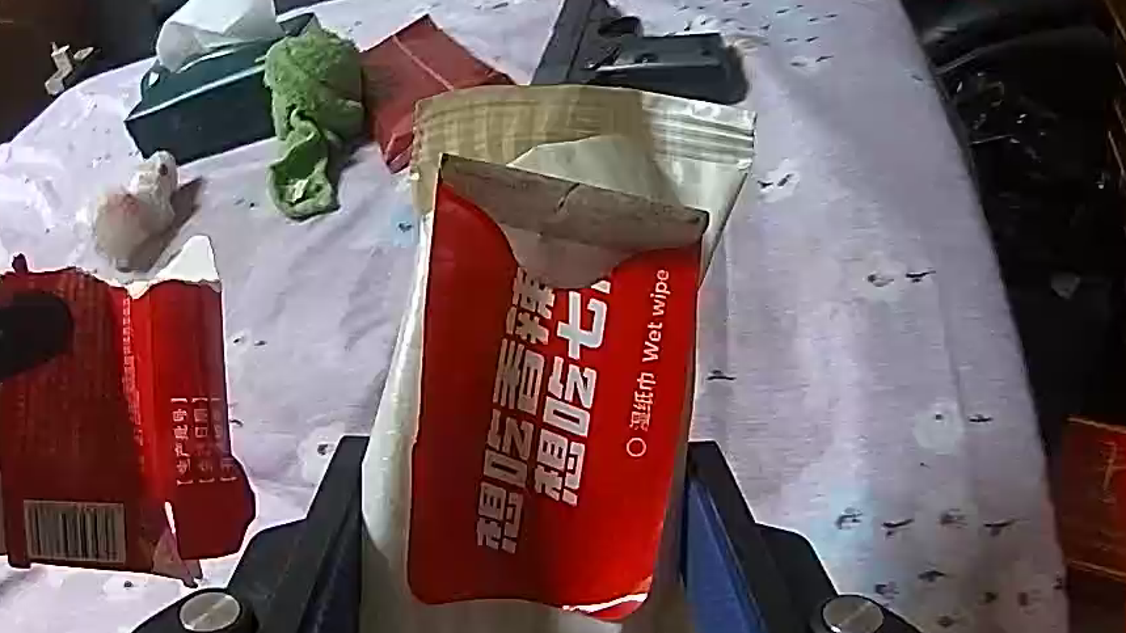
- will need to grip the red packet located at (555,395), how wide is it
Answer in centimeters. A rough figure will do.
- I'd estimate 3 centimeters.
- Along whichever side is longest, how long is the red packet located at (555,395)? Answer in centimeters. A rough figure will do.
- It's about 5 centimeters long.
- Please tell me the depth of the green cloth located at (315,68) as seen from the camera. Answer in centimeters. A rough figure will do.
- Close to 46 centimeters.
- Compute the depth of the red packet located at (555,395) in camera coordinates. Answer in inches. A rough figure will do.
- Somewhere near 4 inches.
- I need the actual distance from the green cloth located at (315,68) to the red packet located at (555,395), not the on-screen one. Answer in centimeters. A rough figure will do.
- About 40 centimeters apart.
